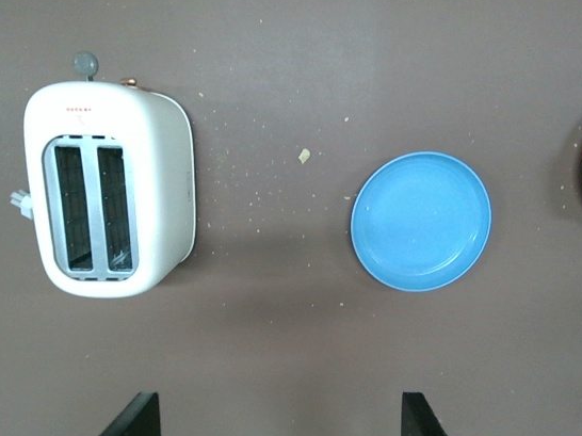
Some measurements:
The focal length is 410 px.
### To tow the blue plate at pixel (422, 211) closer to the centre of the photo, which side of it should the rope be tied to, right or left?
Left.

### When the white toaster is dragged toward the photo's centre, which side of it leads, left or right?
Right.

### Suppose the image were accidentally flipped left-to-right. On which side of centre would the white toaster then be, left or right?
Right.

